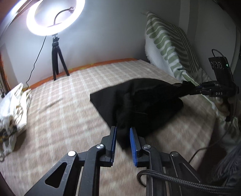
<question>what depth is the checked bed seen at (63,114) at
(in mm) Digits only.</question>
<answer>210</answer>
<question>how about the point at (141,44), is it farther than 760 millimetres from the camera
(Y/N)</question>
<answer>N</answer>
<question>Quick one: depth of the striped pillow seen at (170,43) in mm? Digits only.</question>
<answer>408</answer>
<question>So how far is the black garment seen at (140,102) from the checked bed seen at (63,114) in mm? Digits only.</question>
<answer>200</answer>
<question>I'd like to know which is nearer the camera: the point at (95,69) or the black garment seen at (140,102).</question>
<answer>black garment seen at (140,102)</answer>
<question>The point at (109,150) — depth in mm? Digits only.</question>
<answer>73</answer>
